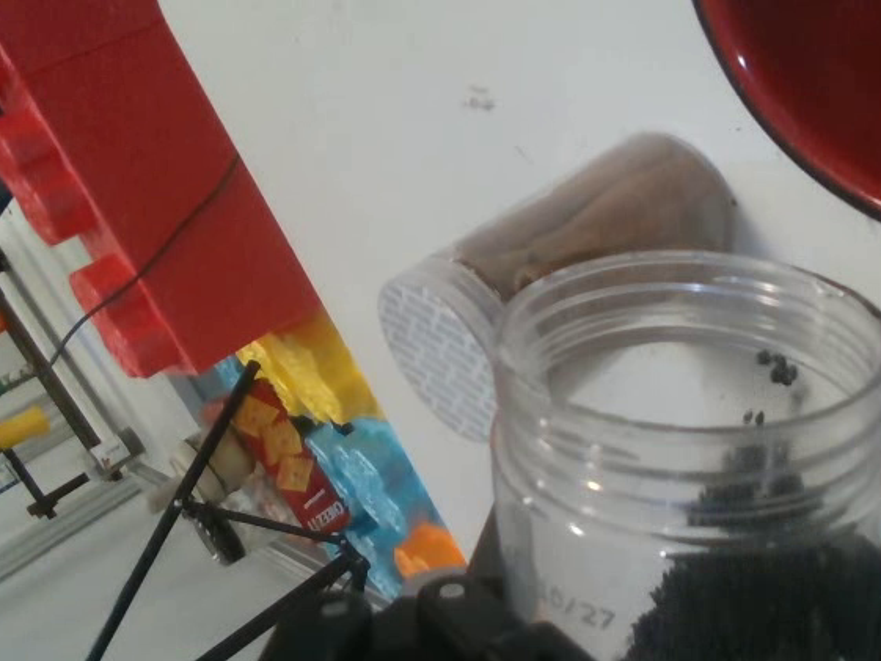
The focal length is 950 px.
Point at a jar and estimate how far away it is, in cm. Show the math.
Pixel: (650, 195)
Endpoints: (410, 383), (698, 153)
Size in the image = √((698 - 410)² + (383 - 153)²) = 369 px
Actual size ≈ 13.0 cm
Distance from the camera = focal length × actual size / size in the image = 950 × 13.0 / 369 = 33.5 cm
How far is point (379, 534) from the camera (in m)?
1.122
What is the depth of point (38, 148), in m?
0.825
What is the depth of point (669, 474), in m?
0.139
